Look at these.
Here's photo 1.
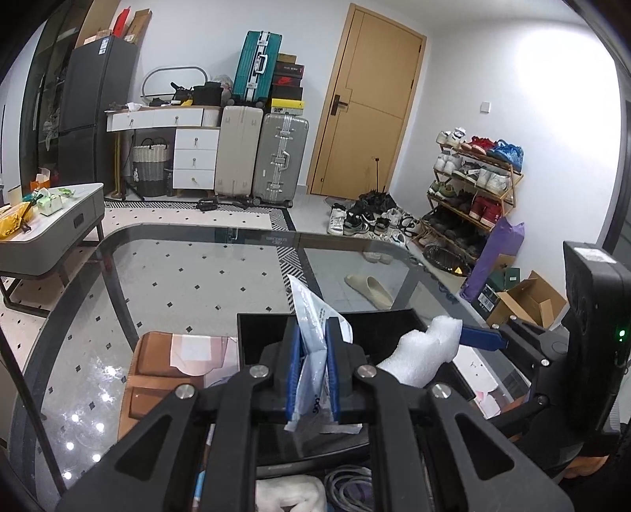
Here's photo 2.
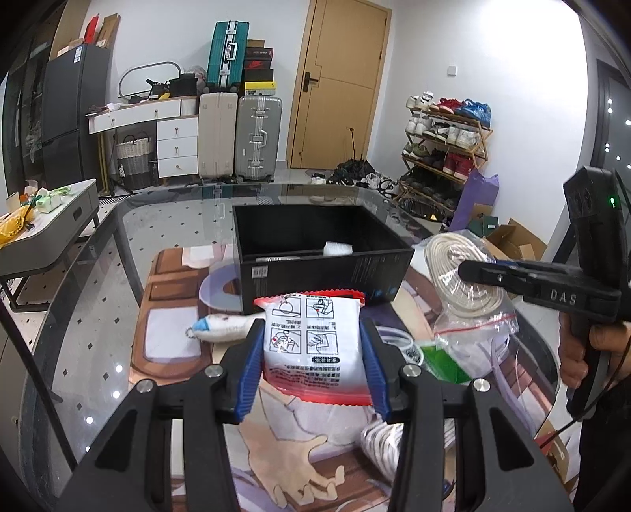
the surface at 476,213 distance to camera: 1.25 metres
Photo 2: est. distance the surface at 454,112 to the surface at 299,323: 1.75 metres
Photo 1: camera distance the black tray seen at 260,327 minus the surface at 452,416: 0.14 metres
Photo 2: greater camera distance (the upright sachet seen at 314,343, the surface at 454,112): the surface at 454,112
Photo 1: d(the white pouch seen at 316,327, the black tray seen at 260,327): 0.09 metres
